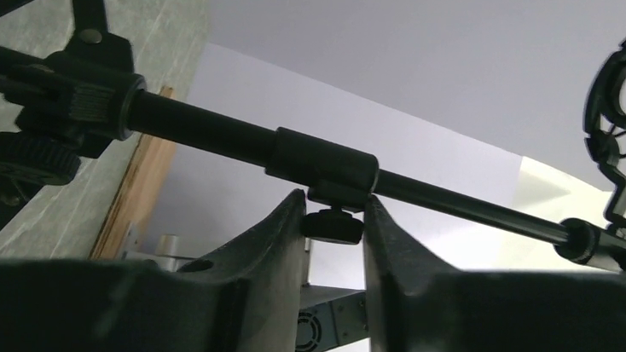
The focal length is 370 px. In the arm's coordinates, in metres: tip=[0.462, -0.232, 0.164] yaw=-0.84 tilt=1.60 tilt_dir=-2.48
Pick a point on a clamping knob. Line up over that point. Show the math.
Clamping knob: at (31, 160)
Spot straight below the gripper: (336, 198)
Error right in the picture ≈ 0.021 m (measured in the arm's xy plane; from this camera angle, the point appears left of the landing spot)
Error up in the picture ≈ 0.020 m
Picture right, in the arm's axes = (cos(yaw), sin(yaw)) = (cos(-0.84), sin(-0.84)) = (0.667, -0.745)
Picture up, in the arm's axes = (-sin(yaw), cos(yaw)) = (0.745, 0.667)
Move = error right * picture right + error up * picture up = 0.021 * (0.667, -0.745) + 0.020 * (0.745, 0.667) = (0.029, -0.002) m
New position = tip + move = (0.462, -0.232) + (0.029, -0.002) = (0.491, -0.234) m
Distance to move = sqrt(0.029^2 + (-0.002)^2) = 0.029 m
Already lined up (within 0.02 m)? 0.029 >= 0.02, so no
